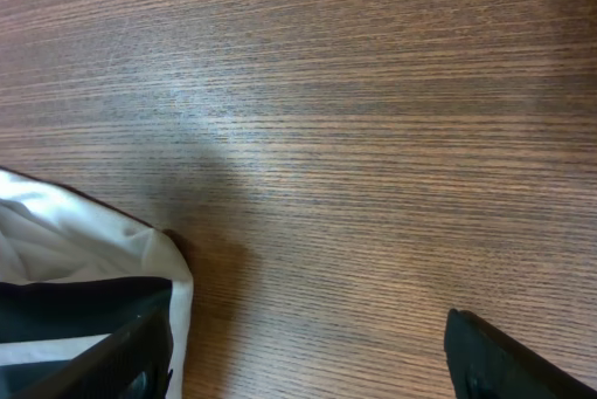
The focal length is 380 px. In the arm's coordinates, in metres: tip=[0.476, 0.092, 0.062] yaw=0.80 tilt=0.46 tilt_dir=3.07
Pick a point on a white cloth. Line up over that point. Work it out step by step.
White cloth: at (30, 234)
Spot straight below the gripper: (367, 256)
Error right in the picture ≈ -0.195 m
Error up in the picture ≈ -0.003 m
Picture right, in the arm's axes = (cos(yaw), sin(yaw)) = (cos(0.80), sin(0.80)) = (0.697, 0.717)
Picture up, in the arm's axes = (-sin(yaw), cos(yaw)) = (-0.717, 0.697)
Move = error right * picture right + error up * picture up = -0.195 * (0.697, 0.717) + (-0.003) * (-0.717, 0.697) = (-0.134, -0.142) m
New position = tip + move = (0.476, 0.092) + (-0.134, -0.142) = (0.342, -0.050) m
Length of the move = sqrt((-0.134)^2 + (-0.142)^2) = 0.195 m
Lined up before the move (within 0.02 m)? 0.195 >= 0.02, so no
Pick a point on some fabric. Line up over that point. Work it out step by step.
Fabric: at (61, 268)
Spot straight below the gripper: (367, 256)
Error right in the picture ≈ -0.170 m
Error up in the picture ≈ -0.020 m
Picture right, in the arm's axes = (cos(yaw), sin(yaw)) = (cos(0.80), sin(0.80)) = (0.697, 0.717)
Picture up, in the arm's axes = (-sin(yaw), cos(yaw)) = (-0.717, 0.697)
Move = error right * picture right + error up * picture up = -0.170 * (0.697, 0.717) + (-0.020) * (-0.717, 0.697) = (-0.104, -0.136) m
New position = tip + move = (0.476, 0.092) + (-0.104, -0.136) = (0.372, -0.044) m
Length of the move = sqrt((-0.104)^2 + (-0.136)^2) = 0.171 m
Lined up before the move (within 0.02 m)? 0.171 >= 0.02, so no
